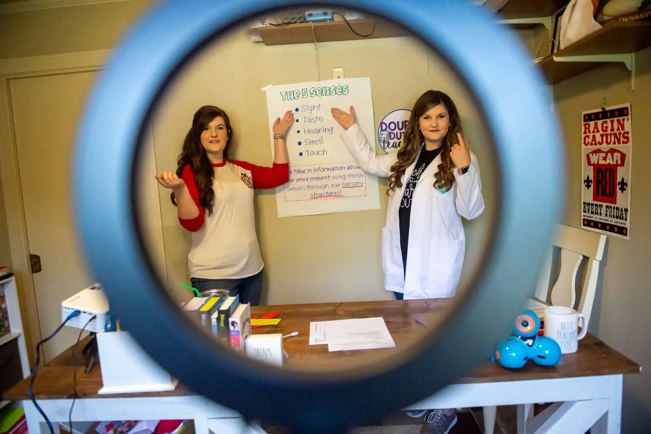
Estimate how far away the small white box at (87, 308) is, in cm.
77.6
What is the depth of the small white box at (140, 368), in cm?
82.5
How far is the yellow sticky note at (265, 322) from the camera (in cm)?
109.6
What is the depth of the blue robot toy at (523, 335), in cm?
82.7
